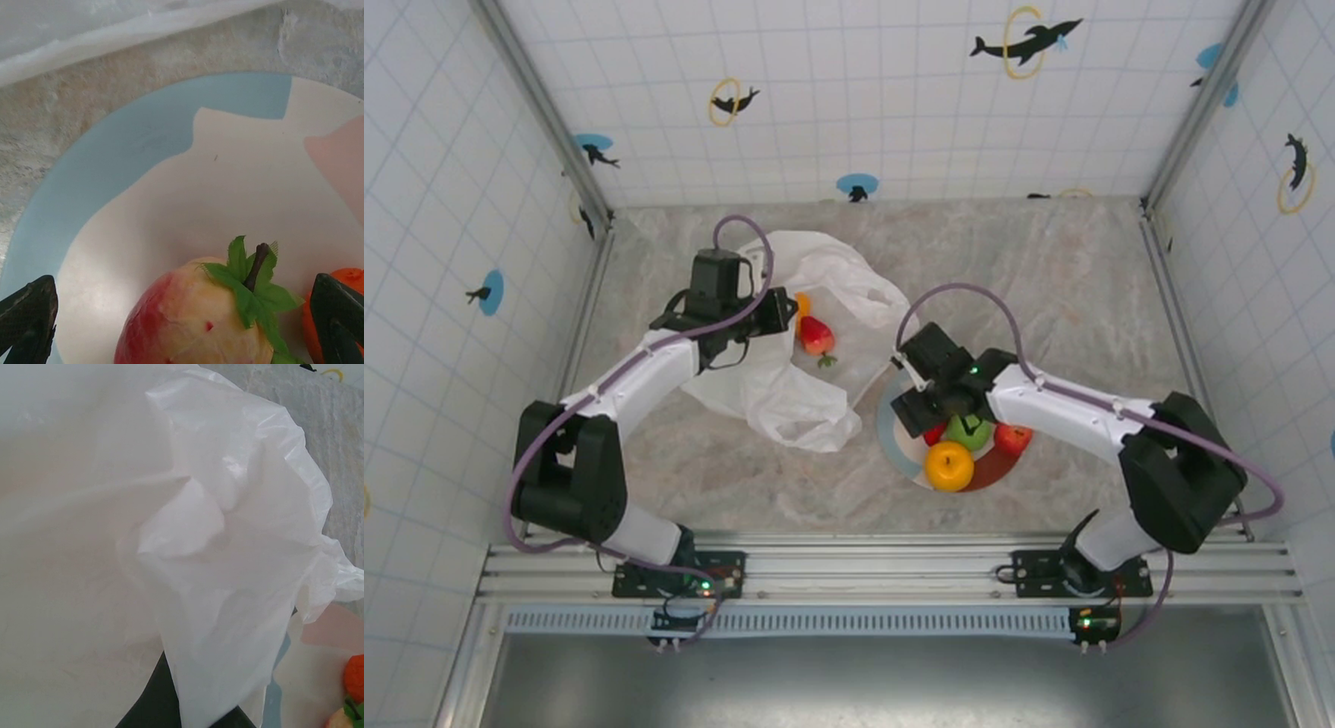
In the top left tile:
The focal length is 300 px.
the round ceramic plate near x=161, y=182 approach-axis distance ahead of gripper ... 66 millimeters
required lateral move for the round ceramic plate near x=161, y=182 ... Left
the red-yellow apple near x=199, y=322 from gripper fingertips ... 11 millimeters
